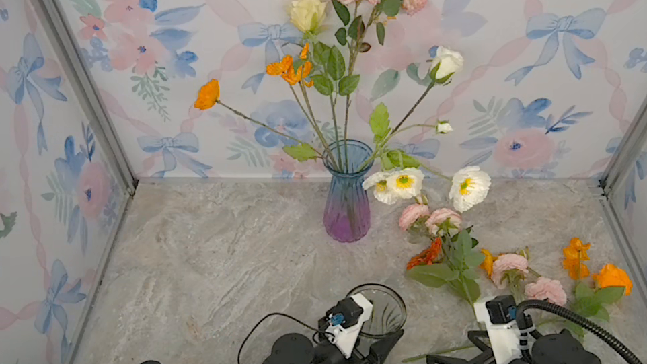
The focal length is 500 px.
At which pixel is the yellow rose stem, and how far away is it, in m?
(308, 14), 0.892 m
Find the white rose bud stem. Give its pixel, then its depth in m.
(446, 62), 0.836 m
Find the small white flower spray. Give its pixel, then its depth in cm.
(402, 175), 68.4 cm
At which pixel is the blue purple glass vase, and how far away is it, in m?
(348, 205), 1.051 m
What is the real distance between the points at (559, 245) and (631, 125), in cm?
32.3
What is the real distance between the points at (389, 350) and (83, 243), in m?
0.707
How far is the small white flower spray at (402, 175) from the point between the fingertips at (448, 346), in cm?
27.1
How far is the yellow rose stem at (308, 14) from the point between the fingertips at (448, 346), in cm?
61.5
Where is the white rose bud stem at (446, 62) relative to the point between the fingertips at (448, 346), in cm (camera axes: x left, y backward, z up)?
-1.4, -8.0, 45.3
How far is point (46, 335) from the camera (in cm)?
93.4
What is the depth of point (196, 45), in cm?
99.8
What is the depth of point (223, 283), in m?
1.049
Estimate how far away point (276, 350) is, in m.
0.662
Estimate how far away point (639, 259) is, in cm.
115.2
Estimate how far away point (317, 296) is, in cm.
102.8
